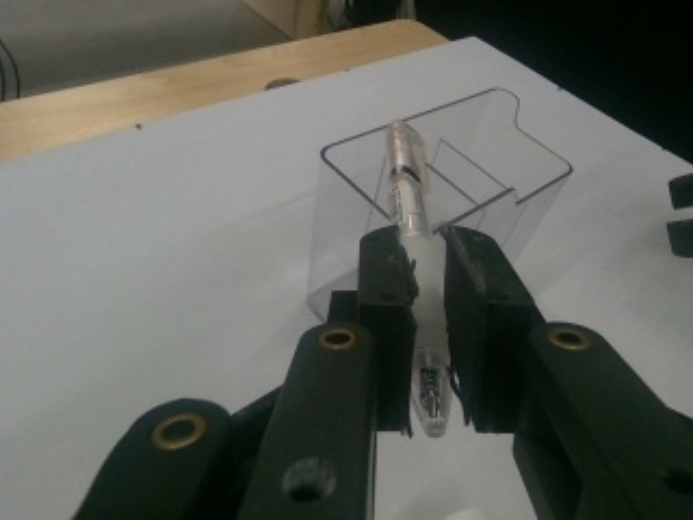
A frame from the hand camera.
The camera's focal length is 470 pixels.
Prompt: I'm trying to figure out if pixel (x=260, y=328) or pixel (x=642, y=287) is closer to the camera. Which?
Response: pixel (x=260, y=328)

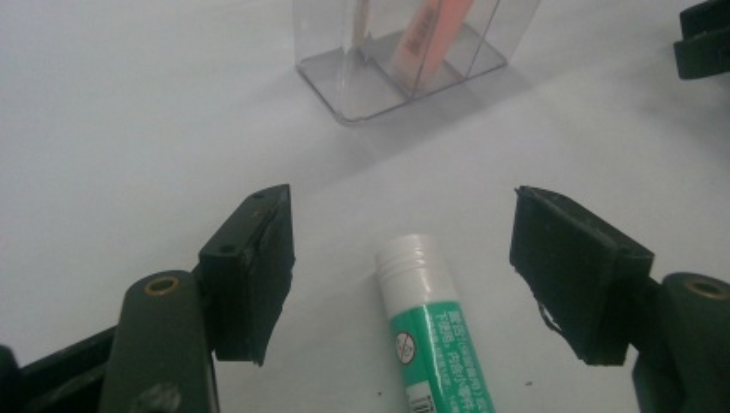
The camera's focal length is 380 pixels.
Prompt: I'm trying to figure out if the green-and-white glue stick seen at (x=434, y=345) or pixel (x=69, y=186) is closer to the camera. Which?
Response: green-and-white glue stick seen at (x=434, y=345)

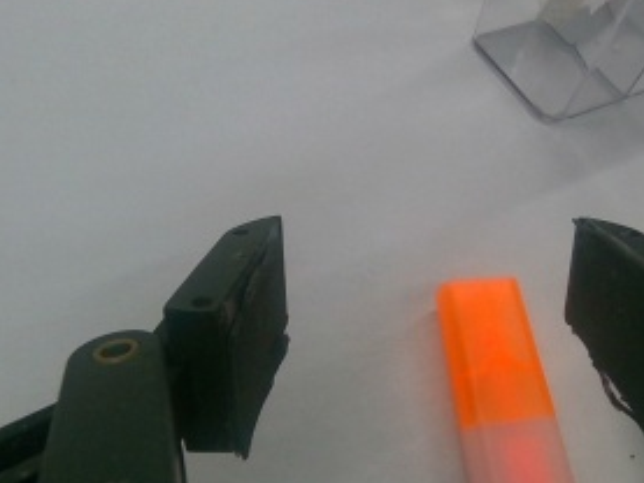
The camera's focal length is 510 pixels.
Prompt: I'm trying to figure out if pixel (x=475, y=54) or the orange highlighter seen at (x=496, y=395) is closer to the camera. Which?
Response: orange highlighter seen at (x=496, y=395)

